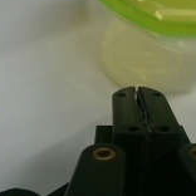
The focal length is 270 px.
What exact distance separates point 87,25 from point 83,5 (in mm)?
23

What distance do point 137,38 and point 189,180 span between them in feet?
0.448

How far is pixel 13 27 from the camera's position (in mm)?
184

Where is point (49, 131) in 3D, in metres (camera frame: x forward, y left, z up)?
(0.143, 0.025, -0.017)

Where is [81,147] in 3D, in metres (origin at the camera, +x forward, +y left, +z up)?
(0.139, 0.008, -0.025)

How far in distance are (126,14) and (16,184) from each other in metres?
0.097

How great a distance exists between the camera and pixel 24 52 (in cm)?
17.3

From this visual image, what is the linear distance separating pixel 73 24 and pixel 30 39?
3.2 cm

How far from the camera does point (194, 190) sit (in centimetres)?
6.2

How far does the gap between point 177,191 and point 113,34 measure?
0.447ft

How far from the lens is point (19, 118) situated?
0.477 ft

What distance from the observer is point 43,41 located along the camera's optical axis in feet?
0.588

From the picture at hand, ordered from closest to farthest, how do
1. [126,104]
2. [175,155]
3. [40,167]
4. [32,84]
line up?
[175,155]
[126,104]
[40,167]
[32,84]

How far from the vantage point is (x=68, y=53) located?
17.6cm

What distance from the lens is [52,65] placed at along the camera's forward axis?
168 millimetres

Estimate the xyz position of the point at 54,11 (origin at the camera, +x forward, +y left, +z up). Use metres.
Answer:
(0.198, 0.031, 0.062)

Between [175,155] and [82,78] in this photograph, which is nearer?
[175,155]

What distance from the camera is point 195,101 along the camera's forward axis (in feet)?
0.538

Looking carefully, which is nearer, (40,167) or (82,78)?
(40,167)

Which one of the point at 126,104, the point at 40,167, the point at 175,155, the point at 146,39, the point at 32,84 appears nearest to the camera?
the point at 175,155

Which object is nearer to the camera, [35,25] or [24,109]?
[24,109]

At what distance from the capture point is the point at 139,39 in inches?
7.32

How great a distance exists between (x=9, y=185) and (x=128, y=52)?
4.23 inches
